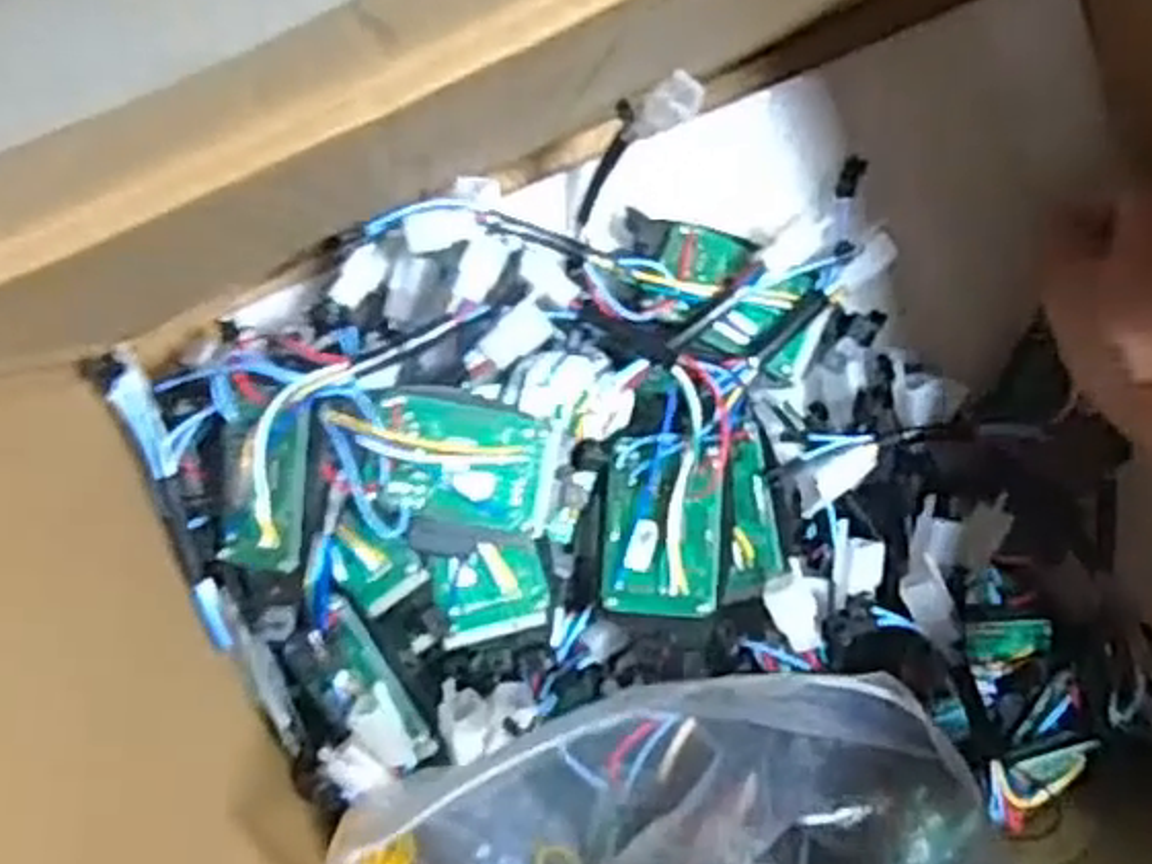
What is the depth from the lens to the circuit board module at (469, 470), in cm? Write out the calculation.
Edge pixels: (382, 459), (562, 459)
True span parallel to the image plane ≈ 7.9 cm
Apparent span = 562 − 382 = 180 px
Focal length ≈ 1250 px
Distance = focal length × true span / apparent span = 1250 × 7.9 / 180 = 54.9 cm
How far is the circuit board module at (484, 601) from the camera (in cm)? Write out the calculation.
Edge pixels: (432, 594), (552, 594)
True span parallel to the image plane ≈ 5.4 cm
Apparent span = 552 − 432 = 120 px
Distance = focal length × true span / apparent span = 1250 × 5.4 / 120 = 56.2 cm
